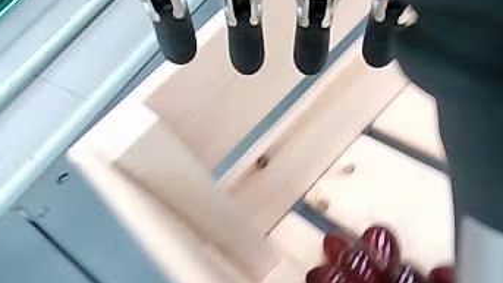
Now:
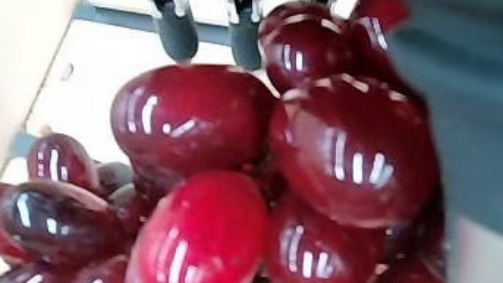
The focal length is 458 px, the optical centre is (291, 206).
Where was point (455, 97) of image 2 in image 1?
on the gripper
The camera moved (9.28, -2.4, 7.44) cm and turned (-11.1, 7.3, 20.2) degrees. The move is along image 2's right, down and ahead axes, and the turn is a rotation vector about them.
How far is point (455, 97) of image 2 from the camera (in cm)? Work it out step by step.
In image 1: it moves with the camera, so can't triangulate
Depth by eye ≈ 5.9 cm
